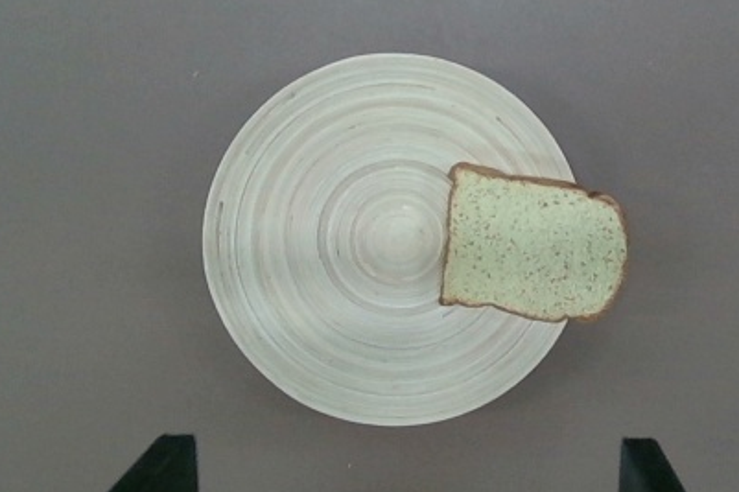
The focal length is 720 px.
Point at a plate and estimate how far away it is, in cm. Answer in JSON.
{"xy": [327, 209], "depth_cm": 57.8}
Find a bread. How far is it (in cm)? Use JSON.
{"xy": [535, 251], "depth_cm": 55.0}
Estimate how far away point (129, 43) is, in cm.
56.7
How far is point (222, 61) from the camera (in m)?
0.572
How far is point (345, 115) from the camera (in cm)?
55.6
